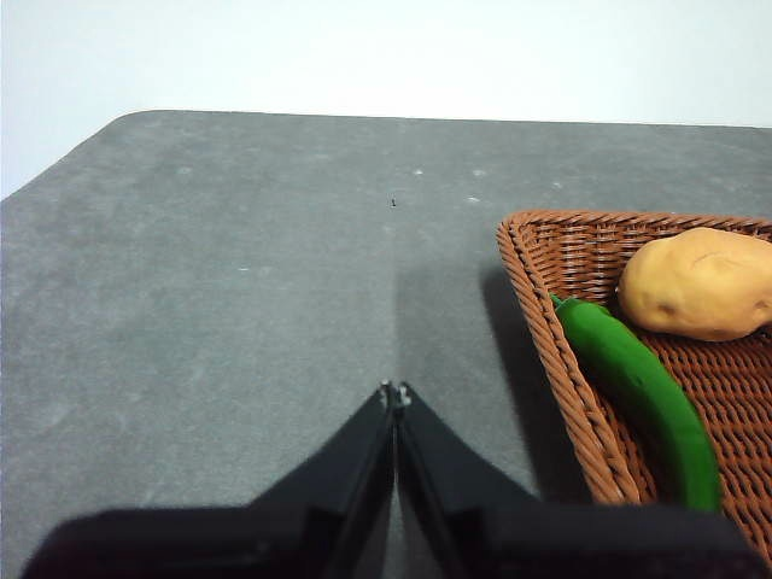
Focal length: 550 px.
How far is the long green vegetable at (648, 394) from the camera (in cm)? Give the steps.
Real size ~ 3.0 cm
Edge pixels: (621, 412), (674, 378)
Apparent size = sqrt((674 - 621)**2 + (412 - 378)**2) = 63 px
Distance from the camera = focal length * real size / apparent size = 550 * 3.0 / 63 = 26.2 cm
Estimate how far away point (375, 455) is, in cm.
9.7
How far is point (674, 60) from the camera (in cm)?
70.5
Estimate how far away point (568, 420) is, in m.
0.212
